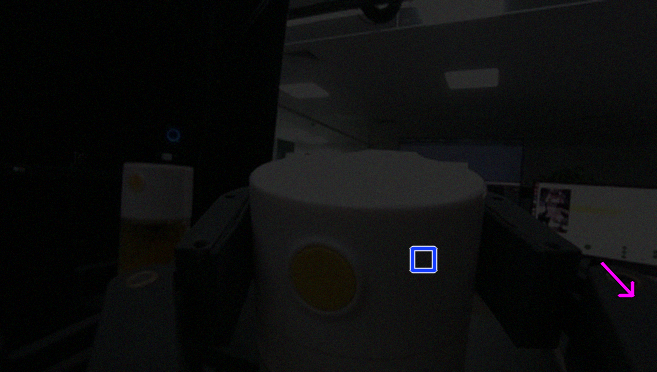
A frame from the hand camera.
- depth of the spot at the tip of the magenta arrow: 6cm
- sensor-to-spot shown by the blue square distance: 7cm
